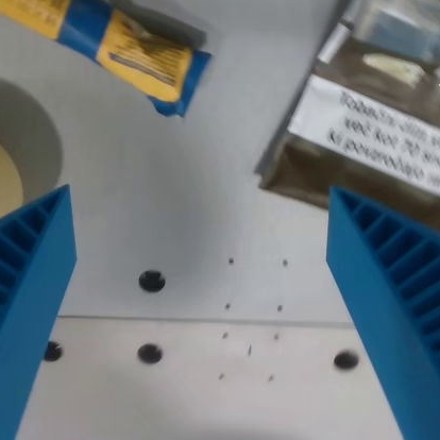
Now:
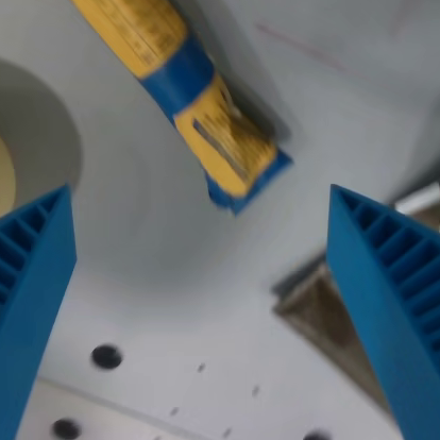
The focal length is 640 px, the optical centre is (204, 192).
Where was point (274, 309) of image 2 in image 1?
[261, 187]
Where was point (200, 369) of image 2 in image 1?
[230, 263]
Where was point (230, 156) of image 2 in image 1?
[152, 70]
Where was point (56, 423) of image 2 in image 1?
[139, 351]
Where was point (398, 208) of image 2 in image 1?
[321, 59]
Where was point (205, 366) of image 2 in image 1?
[233, 259]
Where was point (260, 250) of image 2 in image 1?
[229, 142]
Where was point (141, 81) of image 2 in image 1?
[57, 40]
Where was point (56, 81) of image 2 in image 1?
[8, 72]
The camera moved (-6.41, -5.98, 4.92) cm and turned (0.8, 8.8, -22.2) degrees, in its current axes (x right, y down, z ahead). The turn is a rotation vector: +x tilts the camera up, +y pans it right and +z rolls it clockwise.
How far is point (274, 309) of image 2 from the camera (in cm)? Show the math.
In image 1: (261, 187)
Lens distortion: small
Without the rotation = (261, 187) rotated by (-0.8, -8.8, 22.2) degrees = (161, 199)
Parallax in x = 161 − 274 = -113 px
Pixels from centre = 161 − 204 = -43 px
Depth = (focal length × move right − pixels from centre × move ahead) / parallax = (640 × (-6.41) − (-43) × 4.92) / (-113) = (-4102.4 − (-211.56)) / (-113) = -3890.84 / (-113) = 34.4 cm
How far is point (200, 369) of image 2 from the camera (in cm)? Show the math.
In image 1: (230, 263)
Lens distortion: small
Without the rotation = (230, 263) rotated by (-0.8, -8.8, 22.2) degrees = (103, 258)
Parallax in y = 258 − 369 = -111 px
Pixels from centre = 258 − 192 = 66 px
Depth = (focal length × move down − pixels from centre × move ahead) / parallax = (640 × (-5.98) − 66 × 4.92) / (-111) = (-3827.2 − 324.72) / (-111) = -4151.92 / (-111) = 37.4 cm
